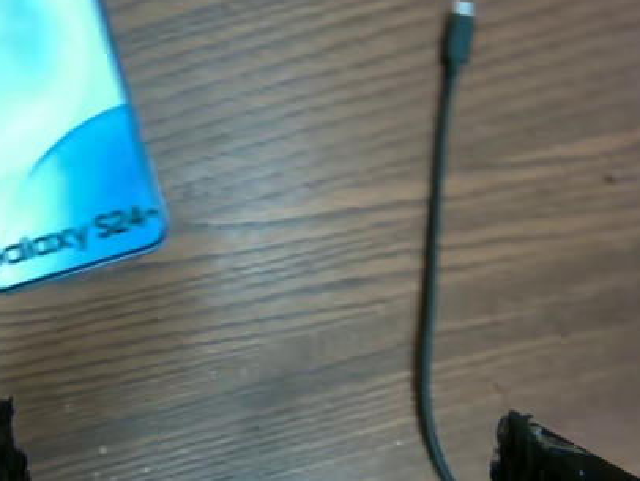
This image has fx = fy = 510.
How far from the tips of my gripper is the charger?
From the fingertips, the distance to the charger comes to 16 centimetres.
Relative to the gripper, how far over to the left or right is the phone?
The arm's lateral step to align the jaws with the phone is 9 centimetres to the left.
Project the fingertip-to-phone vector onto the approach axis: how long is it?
Only counting the approach direction, the phone is forward of the fingertip plane by 13 centimetres.
